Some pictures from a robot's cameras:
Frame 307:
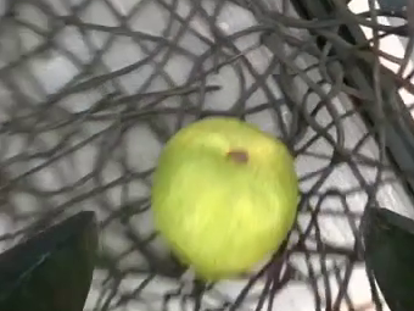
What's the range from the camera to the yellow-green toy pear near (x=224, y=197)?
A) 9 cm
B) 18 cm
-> B
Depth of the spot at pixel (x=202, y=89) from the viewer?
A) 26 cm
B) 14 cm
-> A
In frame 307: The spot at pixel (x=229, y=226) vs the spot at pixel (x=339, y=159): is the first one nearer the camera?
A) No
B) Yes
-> B
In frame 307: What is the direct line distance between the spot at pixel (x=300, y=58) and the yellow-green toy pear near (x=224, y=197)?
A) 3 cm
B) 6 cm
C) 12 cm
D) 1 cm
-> C
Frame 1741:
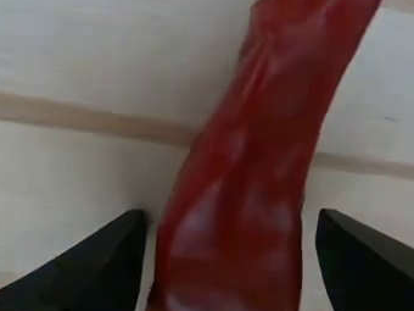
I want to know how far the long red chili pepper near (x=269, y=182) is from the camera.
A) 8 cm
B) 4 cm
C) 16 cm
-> A
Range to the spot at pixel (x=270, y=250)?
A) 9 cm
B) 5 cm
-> A
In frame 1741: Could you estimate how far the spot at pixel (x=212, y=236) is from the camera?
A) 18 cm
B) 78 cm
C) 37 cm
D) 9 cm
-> D
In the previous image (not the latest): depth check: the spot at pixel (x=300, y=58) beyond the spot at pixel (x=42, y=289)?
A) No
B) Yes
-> B
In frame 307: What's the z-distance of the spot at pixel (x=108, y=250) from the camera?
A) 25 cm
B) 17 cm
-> A
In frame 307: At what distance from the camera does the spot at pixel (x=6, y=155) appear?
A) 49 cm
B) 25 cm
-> B
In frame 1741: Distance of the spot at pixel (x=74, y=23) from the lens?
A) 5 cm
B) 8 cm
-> B
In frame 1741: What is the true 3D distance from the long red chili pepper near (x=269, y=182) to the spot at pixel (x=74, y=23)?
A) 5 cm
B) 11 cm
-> A
